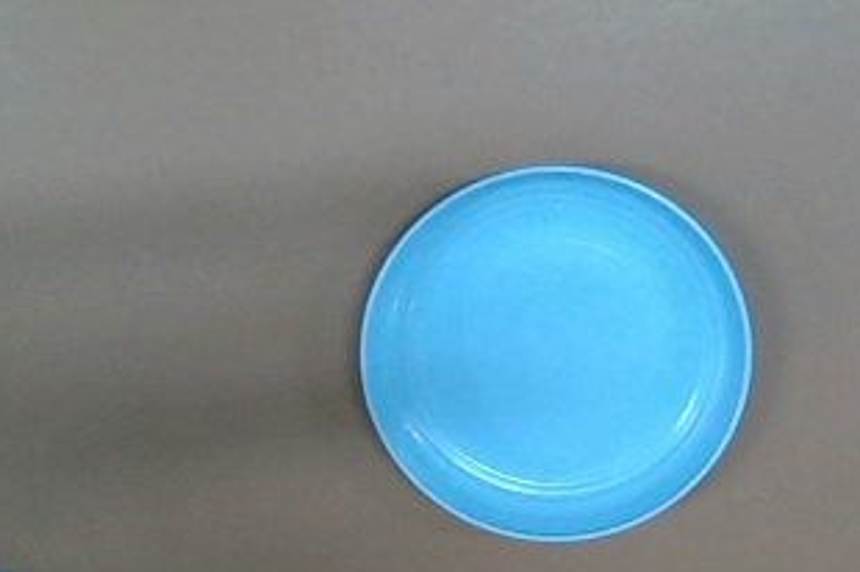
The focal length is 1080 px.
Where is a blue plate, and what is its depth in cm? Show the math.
Location: (556, 329)
Edges: (362, 354), (750, 354)
Span in the image = 750 − 362 = 388 px
Actual span ≈ 19.8 cm
Distance = focal length × actual span / span in the image = 1080 × 19.8 / 388 = 55.1 cm
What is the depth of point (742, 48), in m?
0.535
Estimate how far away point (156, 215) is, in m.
0.550
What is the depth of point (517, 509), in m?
0.574
